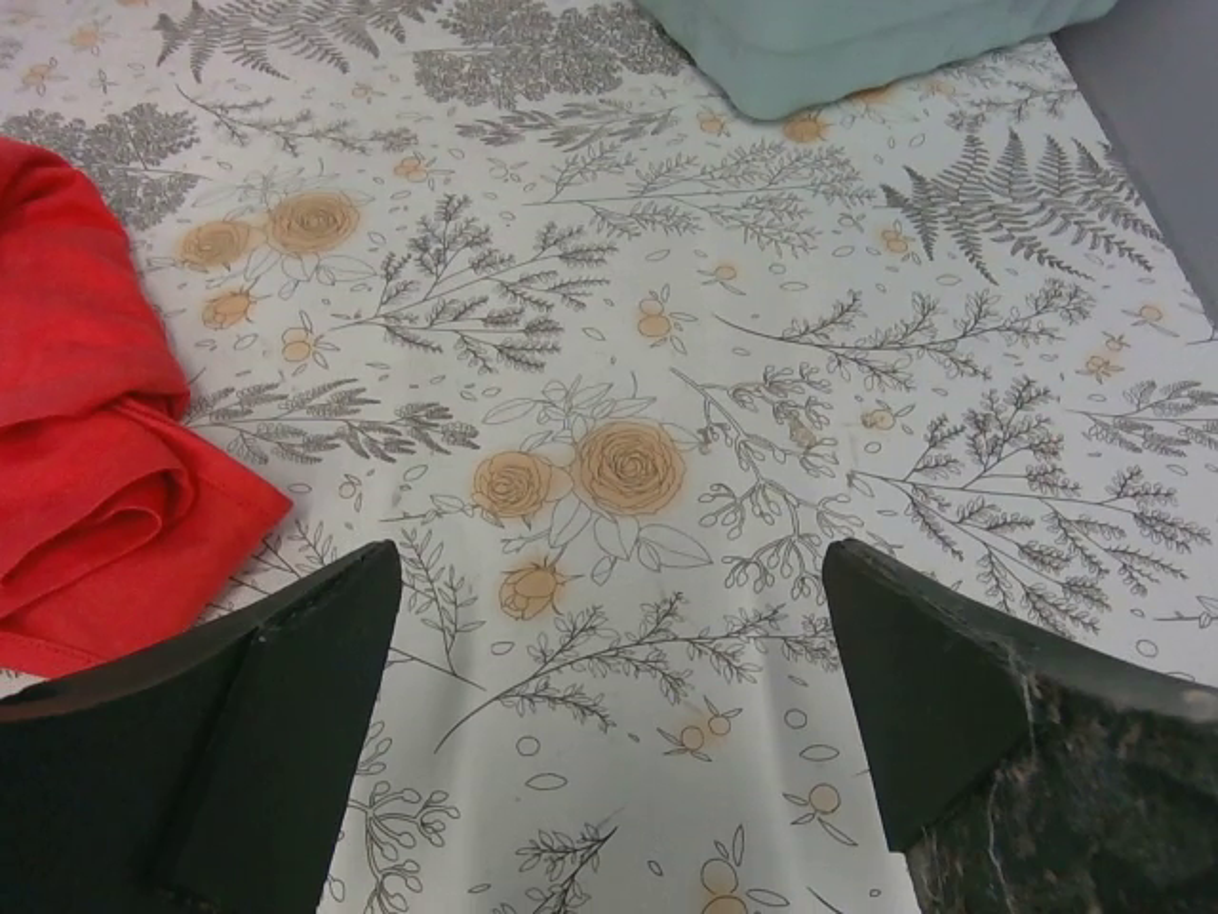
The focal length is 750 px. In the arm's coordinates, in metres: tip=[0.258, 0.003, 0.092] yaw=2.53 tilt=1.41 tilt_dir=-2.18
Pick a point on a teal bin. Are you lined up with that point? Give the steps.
Teal bin: at (781, 56)
Where the gripper would land, going straight down: (610, 680)
Offset right in the picture ≈ 0.074 m
Offset up in the picture ≈ 0.263 m
Picture right, in the arm's axes = (cos(yaw), sin(yaw)) = (cos(2.53), sin(2.53)) = (-0.819, 0.574)
Picture up, in the arm's axes = (-sin(yaw), cos(yaw)) = (-0.574, -0.819)
Move = offset right × picture right + offset up × picture up = 0.074 × (-0.819, 0.574) + 0.263 × (-0.574, -0.819) = (-0.212, -0.173) m
Target = tip + move = (0.258, 0.003) + (-0.212, -0.173) = (0.046, -0.170) m
Length of the move = √((-0.212)² + (-0.173)²) = 0.274 m
Lined up (within 0.02 m)? 0.274 ≥ 0.02, so no
